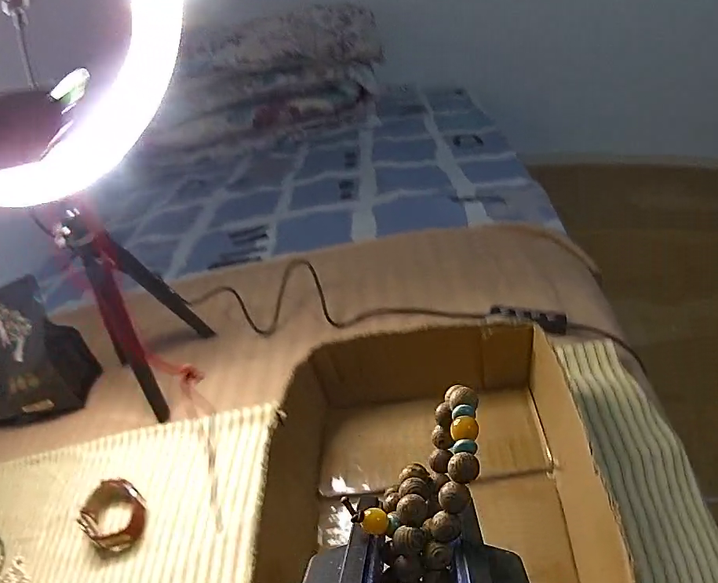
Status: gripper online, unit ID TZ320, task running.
<question>What is the distance between the camera and the spot located at [8, 352]?</question>
<answer>The camera sees the spot located at [8, 352] at a depth of 42.0 cm.</answer>
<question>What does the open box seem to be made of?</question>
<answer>Brown cardboard</answer>
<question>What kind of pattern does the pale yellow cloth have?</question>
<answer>Thin stripes</answer>
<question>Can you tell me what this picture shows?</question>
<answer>A gripper holds a string of brown, yellow and turquoise beads over an open box, with a lit ring light, a tripod and a bed with blue bedding nearby.</answer>
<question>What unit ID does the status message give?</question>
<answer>TZ320</answer>
<question>Is it more than 14 cm from the camera to the spot located at [173, 571]? Reply YES or NO.</question>
<answer>YES.</answer>
